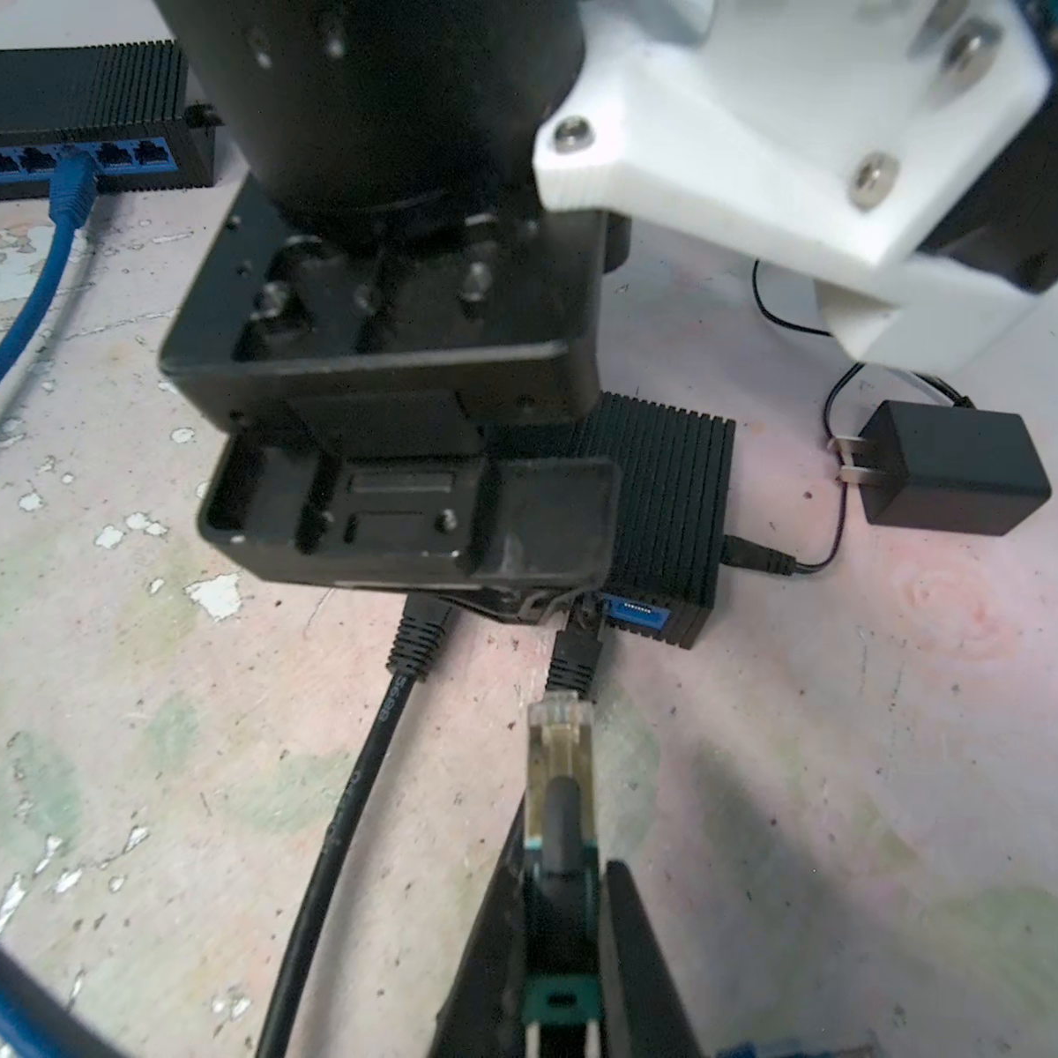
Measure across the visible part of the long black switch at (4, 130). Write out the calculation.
Physical size ≈ 6.5 cm
Edges: (2, 50), (7, 200)
Size in the image = sqrt((7 - 2)^2 + (200 - 50)^2) = 150 px
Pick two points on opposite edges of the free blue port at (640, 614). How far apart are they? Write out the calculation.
Physical size ≈ 1.9 cm
Edges: (602, 605), (666, 621)
Size in the image = sqrt((666 - 602)^2 + (621 - 605)^2) = 66 px
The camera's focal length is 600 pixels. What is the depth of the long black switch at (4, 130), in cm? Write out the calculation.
Depth = focal length * physical size / size in the image = 600 * 6.5 / 150 = 26.0 cm
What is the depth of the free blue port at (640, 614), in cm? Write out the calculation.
Depth = focal length * physical size / size in the image = 600 * 1.9 / 66 = 17.3 cm
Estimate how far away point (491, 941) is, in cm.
7.5
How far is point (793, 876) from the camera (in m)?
0.159
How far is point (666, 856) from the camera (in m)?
0.159
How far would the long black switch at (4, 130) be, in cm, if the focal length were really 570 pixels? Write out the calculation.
Depth = focal length * physical size / size in the image = 570 * 6.5 / 150 = 24.7 cm
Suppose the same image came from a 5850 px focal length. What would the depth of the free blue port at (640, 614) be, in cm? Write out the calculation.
Depth = focal length * physical size / size in the image = 5850 * 1.9 / 66 = 168.4 cm
